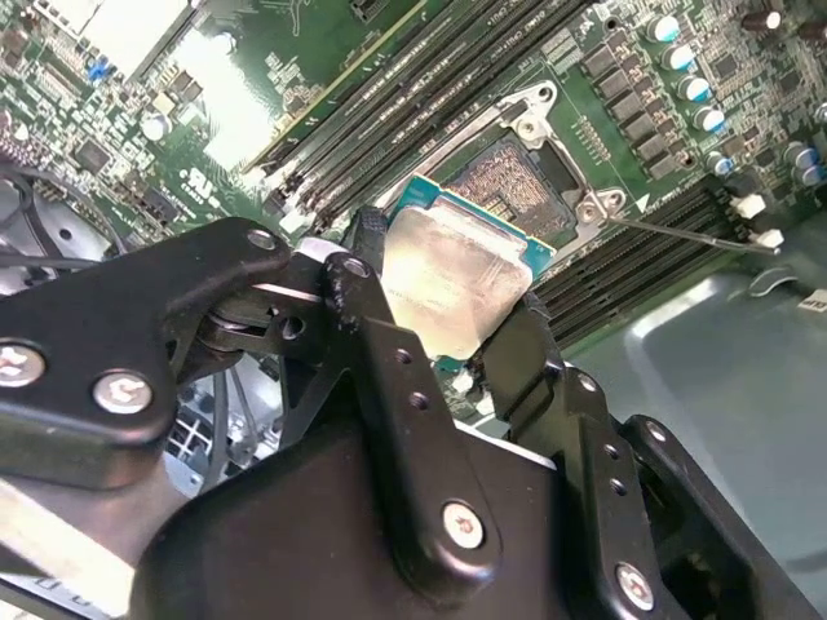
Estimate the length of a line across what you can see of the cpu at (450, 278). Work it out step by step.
True size ≈ 4.1 cm
Edge pixels: (385, 242), (509, 312)
Size in the image = √((509 - 385)² + (312 - 242)²) = 142 px
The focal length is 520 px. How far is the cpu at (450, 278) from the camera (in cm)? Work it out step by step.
Depth = focal length · true size / size in the image = 520 · 4.1 / 142 = 15.0 cm
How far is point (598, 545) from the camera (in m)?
0.070
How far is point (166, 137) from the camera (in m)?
0.212
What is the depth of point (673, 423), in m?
0.205
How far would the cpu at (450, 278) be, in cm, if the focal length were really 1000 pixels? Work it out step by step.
Depth = focal length · true size / size in the image = 1000 · 4.1 / 142 = 28.9 cm
